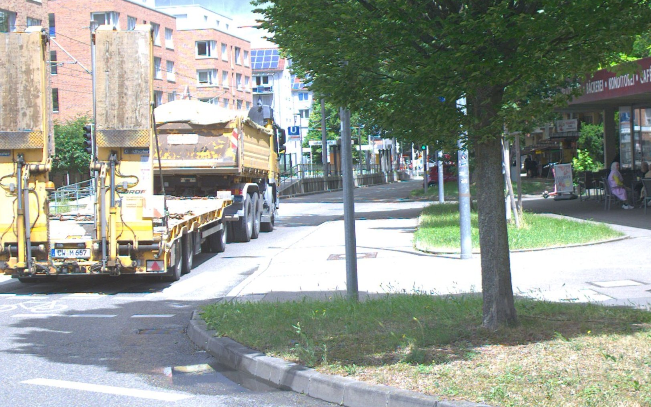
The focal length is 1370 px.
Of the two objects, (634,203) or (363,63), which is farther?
(634,203)

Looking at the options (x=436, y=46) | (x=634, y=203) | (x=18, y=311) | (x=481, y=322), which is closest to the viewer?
(x=436, y=46)

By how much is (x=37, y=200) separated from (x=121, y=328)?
3716 millimetres

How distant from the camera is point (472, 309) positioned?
1386cm

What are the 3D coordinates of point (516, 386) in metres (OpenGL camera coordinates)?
(1.25, -1.19, -8.98)

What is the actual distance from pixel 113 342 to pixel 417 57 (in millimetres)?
4065

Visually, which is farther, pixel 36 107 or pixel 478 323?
pixel 36 107

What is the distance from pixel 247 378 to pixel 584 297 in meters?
5.69

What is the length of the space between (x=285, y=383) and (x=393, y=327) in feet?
7.38

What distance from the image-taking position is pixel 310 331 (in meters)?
12.0

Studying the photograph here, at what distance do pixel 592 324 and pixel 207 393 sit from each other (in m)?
3.54

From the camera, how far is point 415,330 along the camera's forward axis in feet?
38.8

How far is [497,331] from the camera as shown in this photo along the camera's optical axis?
1088 centimetres

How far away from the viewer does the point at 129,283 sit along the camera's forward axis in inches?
783

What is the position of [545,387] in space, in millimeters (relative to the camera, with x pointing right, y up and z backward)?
(1410, -1171, -8795)

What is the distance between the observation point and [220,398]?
10070 mm

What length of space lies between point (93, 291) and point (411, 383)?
982 cm

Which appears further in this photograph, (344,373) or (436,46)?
(436,46)

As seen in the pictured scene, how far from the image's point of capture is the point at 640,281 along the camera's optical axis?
17151 millimetres

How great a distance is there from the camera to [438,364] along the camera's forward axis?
9907 millimetres

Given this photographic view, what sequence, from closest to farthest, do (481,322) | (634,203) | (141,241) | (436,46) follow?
(436,46)
(481,322)
(141,241)
(634,203)

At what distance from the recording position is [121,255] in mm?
17536

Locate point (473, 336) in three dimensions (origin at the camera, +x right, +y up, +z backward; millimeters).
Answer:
(1161, -1036, -10731)
